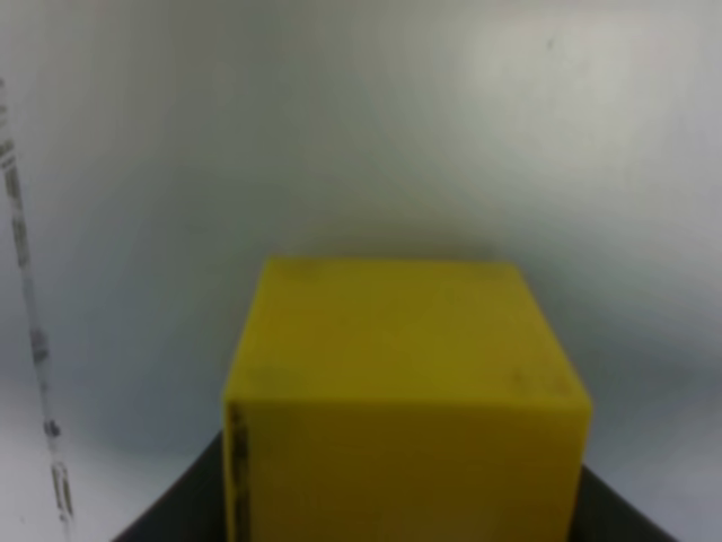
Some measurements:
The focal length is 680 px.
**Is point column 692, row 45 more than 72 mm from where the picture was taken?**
Yes.

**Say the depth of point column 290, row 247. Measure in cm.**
Depth: 11.8 cm.

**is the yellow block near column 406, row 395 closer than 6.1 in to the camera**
Yes.

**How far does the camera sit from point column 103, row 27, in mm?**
Depth: 105 mm.

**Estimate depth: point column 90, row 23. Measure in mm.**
It's about 105 mm away.

